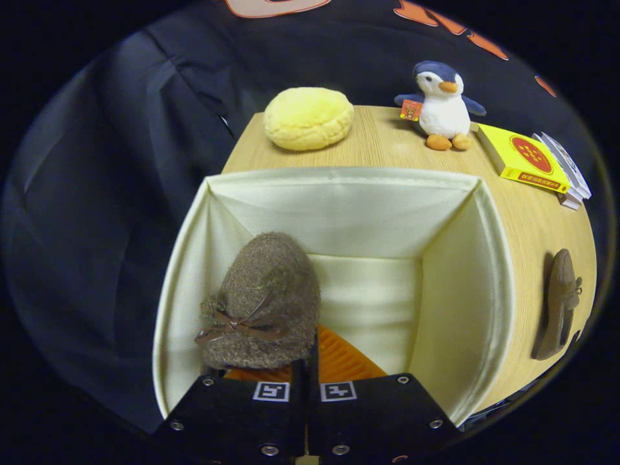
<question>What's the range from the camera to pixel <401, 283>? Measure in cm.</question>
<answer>22.8</answer>
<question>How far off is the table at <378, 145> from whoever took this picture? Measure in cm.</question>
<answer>36.3</answer>
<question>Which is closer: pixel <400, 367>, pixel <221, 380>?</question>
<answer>pixel <221, 380></answer>
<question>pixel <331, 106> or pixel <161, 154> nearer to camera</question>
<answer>pixel <331, 106></answer>
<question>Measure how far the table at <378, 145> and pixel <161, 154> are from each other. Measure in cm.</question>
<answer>63.4</answer>
